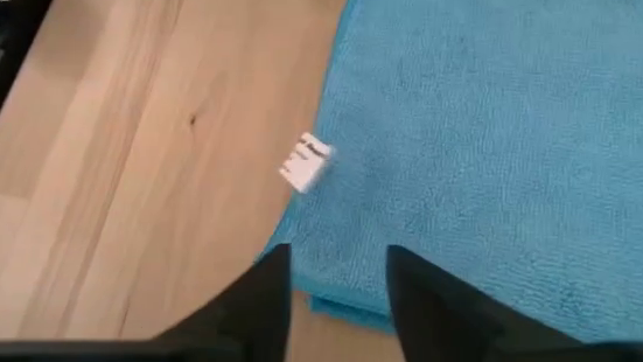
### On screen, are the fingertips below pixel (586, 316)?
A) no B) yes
A

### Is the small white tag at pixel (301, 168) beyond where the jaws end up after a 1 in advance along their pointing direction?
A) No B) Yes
B

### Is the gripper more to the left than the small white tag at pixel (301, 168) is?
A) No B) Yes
A

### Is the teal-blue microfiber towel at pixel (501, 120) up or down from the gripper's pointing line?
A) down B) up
B

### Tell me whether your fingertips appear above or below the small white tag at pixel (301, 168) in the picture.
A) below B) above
A

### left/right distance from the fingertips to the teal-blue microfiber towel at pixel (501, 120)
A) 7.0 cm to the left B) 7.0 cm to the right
B

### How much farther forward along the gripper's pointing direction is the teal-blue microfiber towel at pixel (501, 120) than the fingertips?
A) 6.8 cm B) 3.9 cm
A

